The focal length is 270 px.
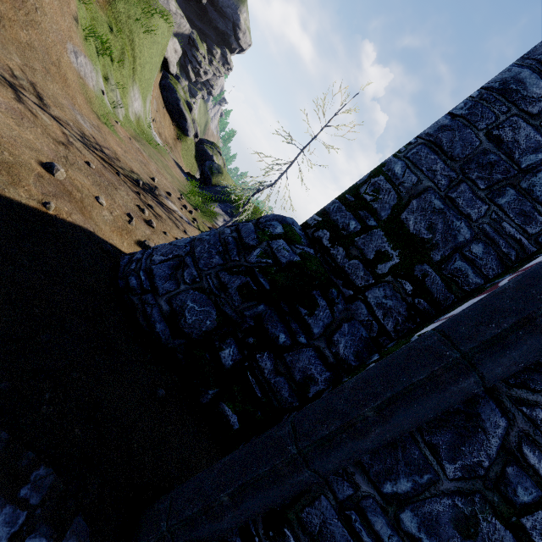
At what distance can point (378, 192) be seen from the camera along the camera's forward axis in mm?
4797

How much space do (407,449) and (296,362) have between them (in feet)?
7.39

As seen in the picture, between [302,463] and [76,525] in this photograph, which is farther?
[76,525]

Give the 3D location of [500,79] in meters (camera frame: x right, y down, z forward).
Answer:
(3.83, -3.20, 4.53)

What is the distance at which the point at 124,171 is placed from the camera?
879cm

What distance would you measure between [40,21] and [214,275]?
35.9ft

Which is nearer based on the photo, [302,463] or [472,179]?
[302,463]

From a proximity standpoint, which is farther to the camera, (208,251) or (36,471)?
(208,251)

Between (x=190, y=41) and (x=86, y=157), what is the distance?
3060 inches

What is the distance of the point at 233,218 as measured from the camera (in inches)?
474

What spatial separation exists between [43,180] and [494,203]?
7.20 m

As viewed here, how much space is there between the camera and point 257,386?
166 inches

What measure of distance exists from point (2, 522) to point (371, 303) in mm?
4619

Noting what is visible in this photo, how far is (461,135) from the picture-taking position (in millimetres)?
4516

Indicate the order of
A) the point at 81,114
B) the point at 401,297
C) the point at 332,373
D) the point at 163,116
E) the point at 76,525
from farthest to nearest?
the point at 163,116, the point at 81,114, the point at 401,297, the point at 332,373, the point at 76,525

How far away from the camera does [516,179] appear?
4188 mm

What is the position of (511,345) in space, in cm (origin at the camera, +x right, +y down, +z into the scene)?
(154, 47, 173)

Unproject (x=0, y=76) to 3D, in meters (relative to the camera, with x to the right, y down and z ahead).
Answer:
(-5.79, -4.16, 5.80)

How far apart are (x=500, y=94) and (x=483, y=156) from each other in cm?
108

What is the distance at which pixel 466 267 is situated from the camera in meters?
4.22

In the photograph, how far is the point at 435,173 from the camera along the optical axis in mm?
4555

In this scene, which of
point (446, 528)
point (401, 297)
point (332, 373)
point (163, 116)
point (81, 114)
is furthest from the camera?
point (163, 116)

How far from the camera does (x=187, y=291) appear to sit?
4.25 meters
